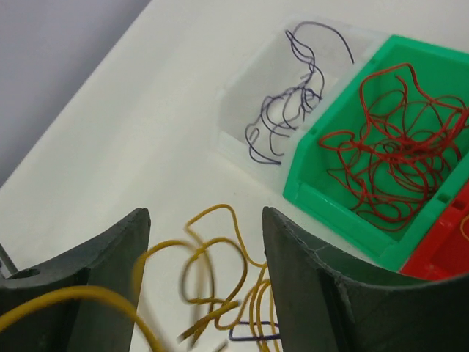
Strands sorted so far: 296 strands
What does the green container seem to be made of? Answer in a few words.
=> Plastic, by the look of it.
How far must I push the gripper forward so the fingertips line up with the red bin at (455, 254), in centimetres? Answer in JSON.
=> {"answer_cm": 3.4}
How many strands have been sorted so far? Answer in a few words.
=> 296 strands
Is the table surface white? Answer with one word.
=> Yes
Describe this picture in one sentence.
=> A black two-fingered gripper is over a white table with tangled yellow strands near its fingers, beside containers holding red and dark strands.
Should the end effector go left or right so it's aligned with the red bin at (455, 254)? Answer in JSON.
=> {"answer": "right"}
